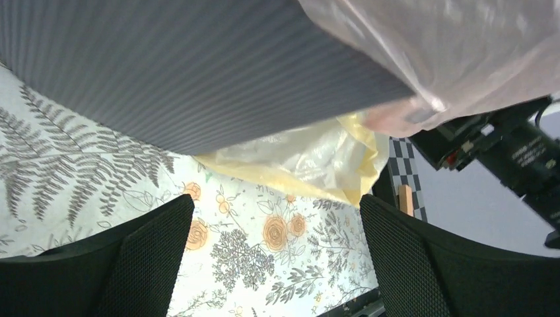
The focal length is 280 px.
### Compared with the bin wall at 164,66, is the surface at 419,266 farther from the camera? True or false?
False

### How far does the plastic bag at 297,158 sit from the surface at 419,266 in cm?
21.5

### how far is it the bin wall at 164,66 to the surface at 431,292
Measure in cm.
14.4

